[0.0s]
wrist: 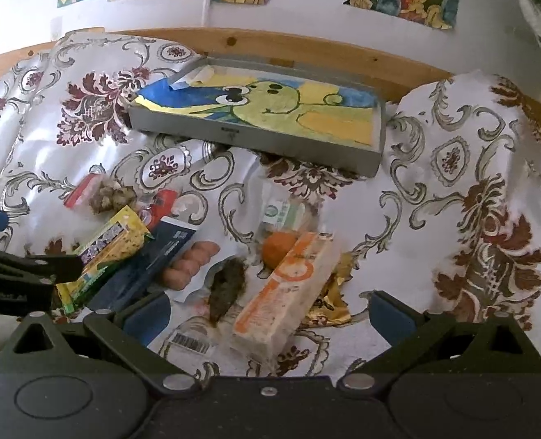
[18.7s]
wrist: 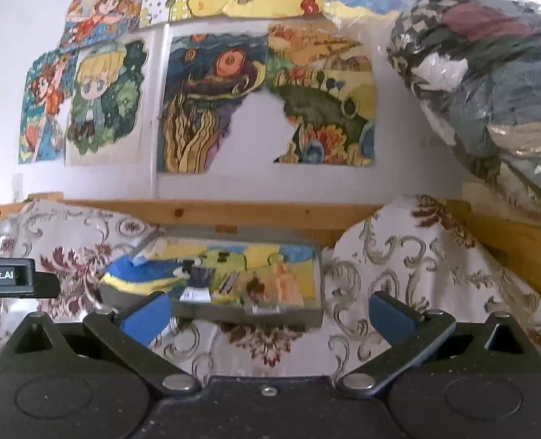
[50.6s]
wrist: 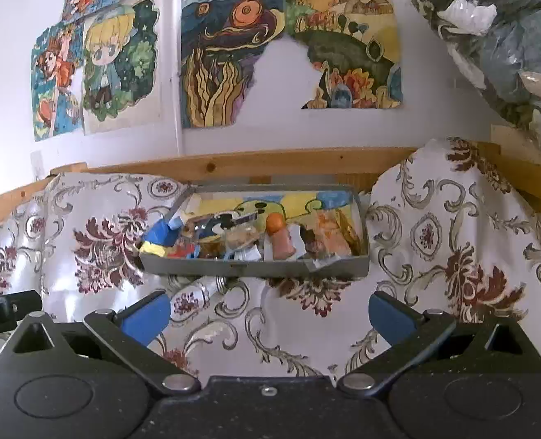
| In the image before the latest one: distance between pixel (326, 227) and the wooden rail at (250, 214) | 16.7 centimeters |
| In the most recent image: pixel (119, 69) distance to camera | 67.3 centimeters |
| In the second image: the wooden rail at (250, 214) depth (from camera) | 66.1 centimeters |
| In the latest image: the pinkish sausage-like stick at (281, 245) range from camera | 45.1 centimeters |
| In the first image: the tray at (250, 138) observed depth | 36.1 centimeters |
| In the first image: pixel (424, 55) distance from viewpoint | 51.4 centimeters |
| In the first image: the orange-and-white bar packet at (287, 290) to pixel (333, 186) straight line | 15.8 centimeters |
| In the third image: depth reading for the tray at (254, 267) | 42.5 centimeters |
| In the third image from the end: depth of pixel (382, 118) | 41.8 centimeters |
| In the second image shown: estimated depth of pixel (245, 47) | 67.6 centimeters |
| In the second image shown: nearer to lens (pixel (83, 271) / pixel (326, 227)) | Pixel (83, 271) |
